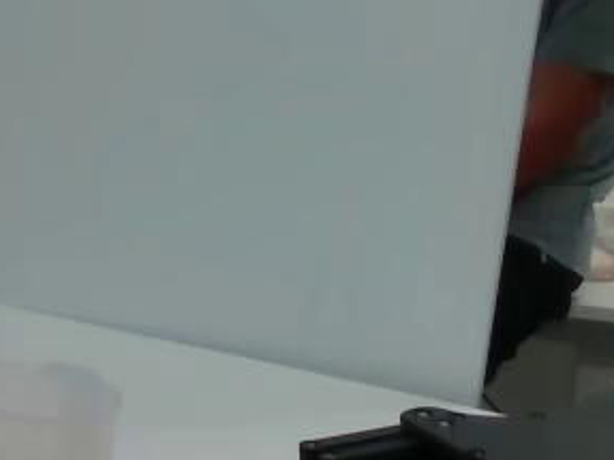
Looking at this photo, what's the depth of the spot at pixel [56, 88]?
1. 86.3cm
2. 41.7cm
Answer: 1. 86.3cm
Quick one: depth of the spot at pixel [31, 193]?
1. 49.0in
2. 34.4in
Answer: 2. 34.4in
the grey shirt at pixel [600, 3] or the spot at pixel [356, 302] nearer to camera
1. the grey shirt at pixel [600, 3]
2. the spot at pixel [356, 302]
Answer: 2. the spot at pixel [356, 302]
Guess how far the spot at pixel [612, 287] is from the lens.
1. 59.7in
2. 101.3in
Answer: 1. 59.7in
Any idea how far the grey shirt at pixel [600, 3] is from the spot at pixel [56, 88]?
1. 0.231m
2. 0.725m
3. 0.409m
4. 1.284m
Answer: 3. 0.409m
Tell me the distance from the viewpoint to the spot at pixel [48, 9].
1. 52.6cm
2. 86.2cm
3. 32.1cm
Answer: 2. 86.2cm
